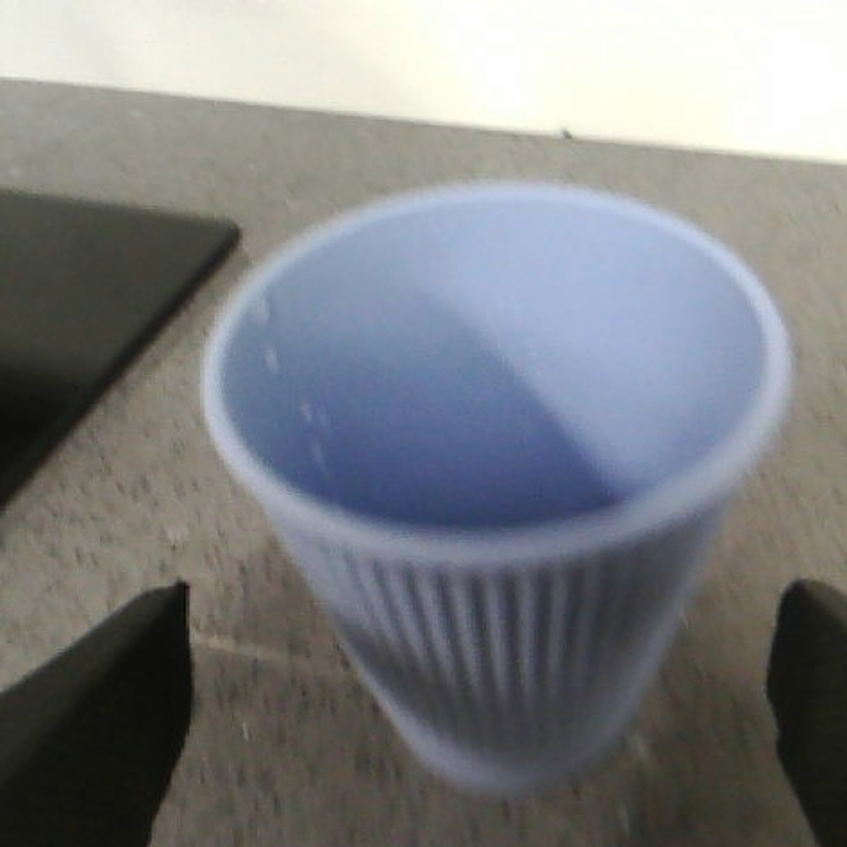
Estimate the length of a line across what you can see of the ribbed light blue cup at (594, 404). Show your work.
Real size ≈ 7.8 cm
Edge pixels: (309, 584), (768, 295)
Size in the image = √((768 - 309)² + (584 - 295)²) = 542 px
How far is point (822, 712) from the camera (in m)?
0.10
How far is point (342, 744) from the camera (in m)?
0.19
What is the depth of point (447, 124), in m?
0.39
